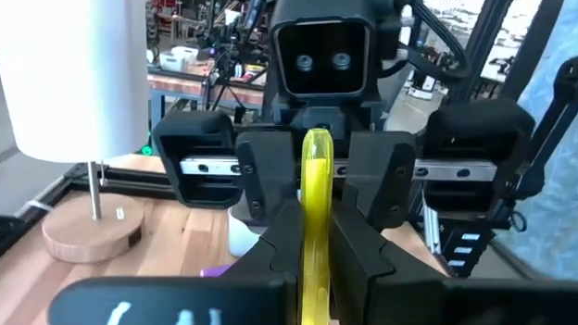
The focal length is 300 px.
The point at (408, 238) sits sixty-five centimetres from the camera.
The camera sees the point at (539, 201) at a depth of one hundred ninety-three centimetres.
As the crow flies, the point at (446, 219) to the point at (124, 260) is sixty-eight centimetres.
